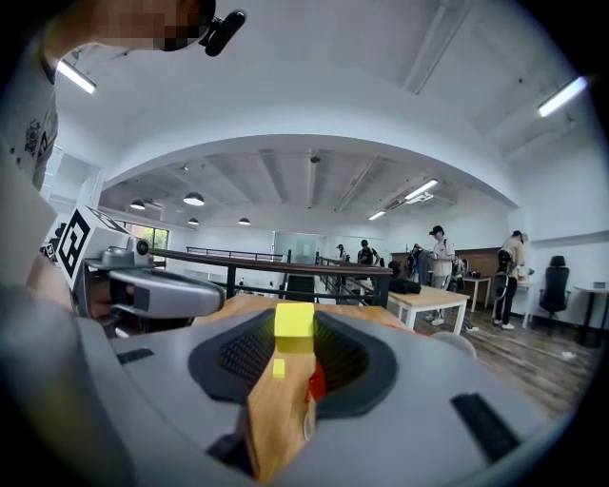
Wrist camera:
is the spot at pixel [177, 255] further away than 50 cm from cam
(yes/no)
Yes
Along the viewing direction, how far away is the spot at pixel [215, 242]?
From where the picture was taken, the spot at pixel [215, 242] is about 558 cm away.
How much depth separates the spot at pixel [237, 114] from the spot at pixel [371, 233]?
Along the optical axis, the spot at pixel [371, 233] is offset behind the spot at pixel [237, 114] by 423 cm.
